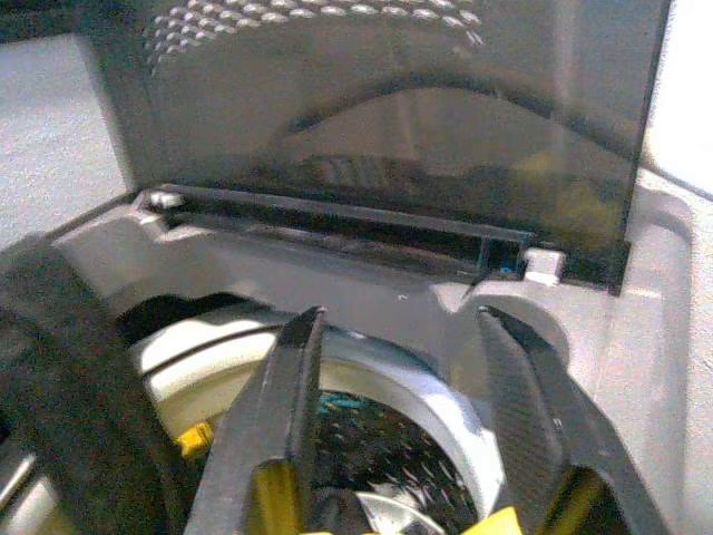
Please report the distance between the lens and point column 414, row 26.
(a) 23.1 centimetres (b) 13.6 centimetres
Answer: (a) 23.1 centimetres
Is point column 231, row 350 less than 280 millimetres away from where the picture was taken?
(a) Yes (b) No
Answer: (b) No
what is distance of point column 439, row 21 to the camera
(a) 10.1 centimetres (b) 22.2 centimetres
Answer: (b) 22.2 centimetres
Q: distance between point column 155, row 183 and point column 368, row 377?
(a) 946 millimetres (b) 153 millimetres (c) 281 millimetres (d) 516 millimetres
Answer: (c) 281 millimetres
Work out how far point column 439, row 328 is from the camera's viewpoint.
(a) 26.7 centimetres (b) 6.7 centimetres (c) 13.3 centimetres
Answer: (a) 26.7 centimetres
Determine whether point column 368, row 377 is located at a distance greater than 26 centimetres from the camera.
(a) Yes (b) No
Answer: (a) Yes
